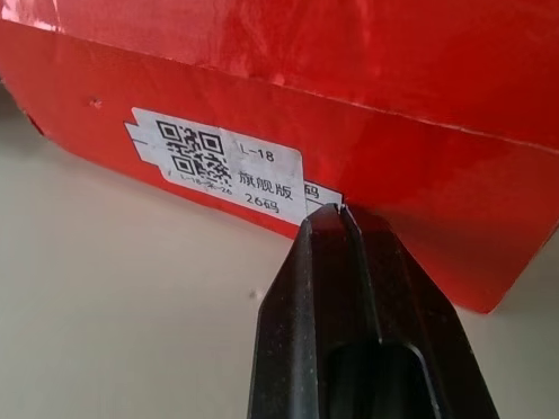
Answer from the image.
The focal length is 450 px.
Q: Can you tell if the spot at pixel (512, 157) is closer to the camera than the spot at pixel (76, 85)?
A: yes
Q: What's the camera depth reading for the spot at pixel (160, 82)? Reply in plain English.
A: About 9.0 centimetres from the camera.
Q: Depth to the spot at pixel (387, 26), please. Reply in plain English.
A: Roughly 6.2 centimetres from the viewpoint.
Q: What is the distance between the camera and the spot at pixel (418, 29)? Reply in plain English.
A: Roughly 6.0 centimetres from the viewpoint.
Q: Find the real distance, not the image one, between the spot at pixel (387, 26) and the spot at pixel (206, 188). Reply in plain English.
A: Roughly 7.3 centimetres.
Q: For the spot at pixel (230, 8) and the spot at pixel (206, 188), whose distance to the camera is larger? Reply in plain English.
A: The more distant is the spot at pixel (206, 188).
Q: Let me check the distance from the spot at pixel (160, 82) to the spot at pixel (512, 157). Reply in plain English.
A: Looks like 6.6 centimetres.
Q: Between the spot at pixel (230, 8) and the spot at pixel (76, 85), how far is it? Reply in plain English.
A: I'd say 5.6 centimetres.
